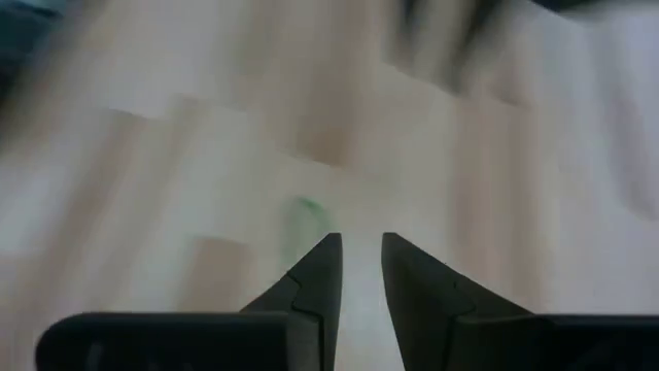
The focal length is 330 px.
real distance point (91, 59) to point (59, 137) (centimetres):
6.8
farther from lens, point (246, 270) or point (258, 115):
point (258, 115)
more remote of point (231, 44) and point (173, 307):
point (231, 44)
